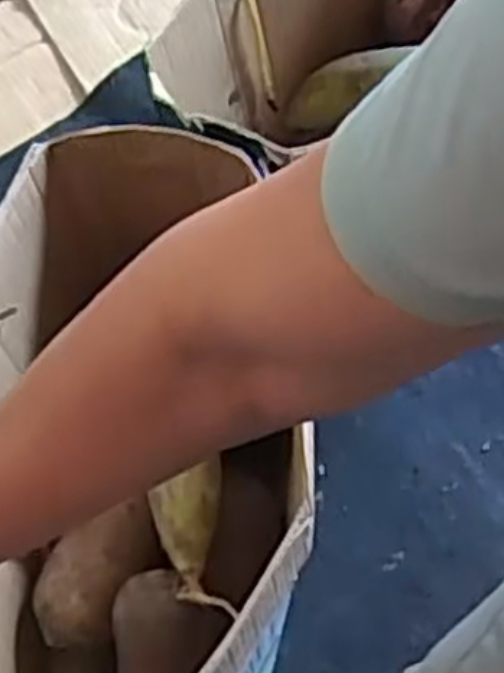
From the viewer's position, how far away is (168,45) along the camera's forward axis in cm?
74.4

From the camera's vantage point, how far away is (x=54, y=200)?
713mm

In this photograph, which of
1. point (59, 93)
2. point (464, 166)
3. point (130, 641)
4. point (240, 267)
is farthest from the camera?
point (59, 93)

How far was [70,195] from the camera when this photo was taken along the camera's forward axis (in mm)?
714

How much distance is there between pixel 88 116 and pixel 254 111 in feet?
0.783

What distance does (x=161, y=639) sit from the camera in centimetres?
67.5

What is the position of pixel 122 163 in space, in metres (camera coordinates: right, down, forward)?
(-0.085, -0.113, 0.702)

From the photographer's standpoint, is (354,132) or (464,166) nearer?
(464,166)

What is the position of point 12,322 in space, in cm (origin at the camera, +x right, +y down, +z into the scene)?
(-15.1, -1.0, 69.1)

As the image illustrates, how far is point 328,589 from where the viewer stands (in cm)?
78.7

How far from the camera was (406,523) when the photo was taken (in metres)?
0.802

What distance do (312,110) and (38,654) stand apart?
0.453 meters

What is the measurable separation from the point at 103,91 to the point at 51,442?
68.8cm

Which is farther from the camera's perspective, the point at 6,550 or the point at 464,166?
the point at 6,550

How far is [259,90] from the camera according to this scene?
33.21 inches

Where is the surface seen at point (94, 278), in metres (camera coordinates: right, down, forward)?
(-0.110, -0.042, 0.759)

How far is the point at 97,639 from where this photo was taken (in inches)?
27.94

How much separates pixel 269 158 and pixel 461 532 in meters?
0.327

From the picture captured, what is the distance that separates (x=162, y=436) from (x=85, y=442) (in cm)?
2.9

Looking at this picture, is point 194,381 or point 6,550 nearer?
point 194,381

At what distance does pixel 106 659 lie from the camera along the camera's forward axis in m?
0.709

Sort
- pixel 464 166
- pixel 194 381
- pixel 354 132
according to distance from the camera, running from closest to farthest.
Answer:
1. pixel 464 166
2. pixel 354 132
3. pixel 194 381

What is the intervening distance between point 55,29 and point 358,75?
39.6 centimetres
